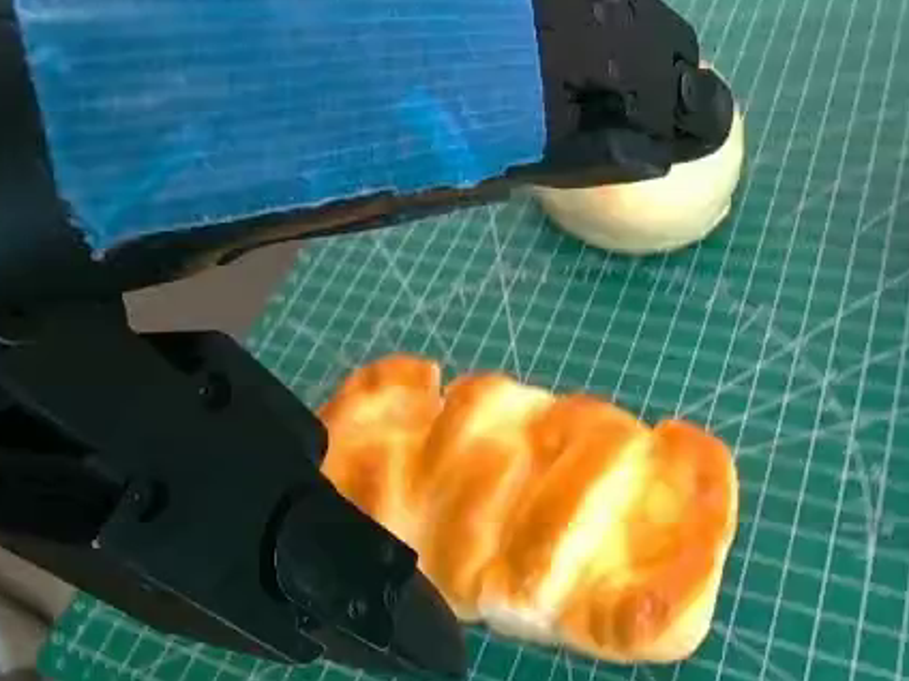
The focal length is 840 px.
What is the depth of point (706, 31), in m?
0.35
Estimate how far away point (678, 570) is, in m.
0.18
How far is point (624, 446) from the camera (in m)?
0.20
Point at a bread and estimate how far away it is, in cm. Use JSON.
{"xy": [573, 525], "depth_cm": 18.4}
